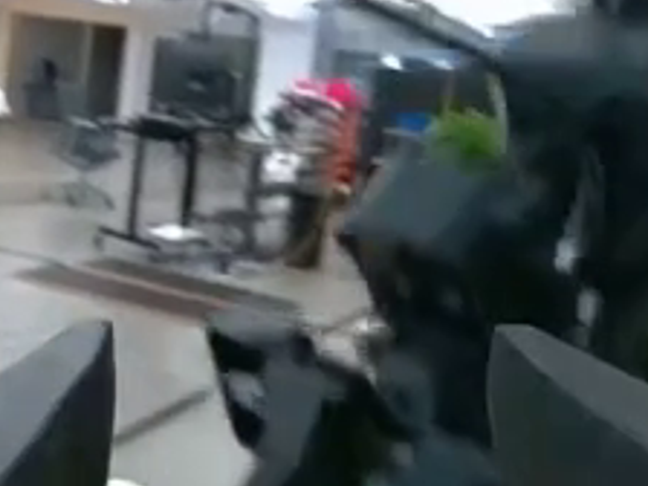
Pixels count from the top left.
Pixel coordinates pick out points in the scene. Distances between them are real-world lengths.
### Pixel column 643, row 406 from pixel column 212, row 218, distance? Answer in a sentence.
The straight-line distance between pixel column 643, row 406 and pixel column 212, row 218 is 596.3 centimeters.

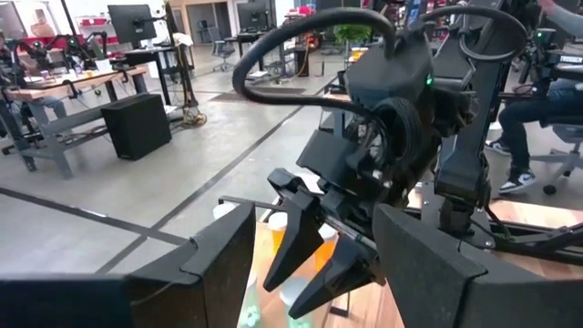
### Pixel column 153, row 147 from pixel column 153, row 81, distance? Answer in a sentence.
The straight-line distance between pixel column 153, row 147 and pixel column 153, row 81 is 162.3 centimeters.

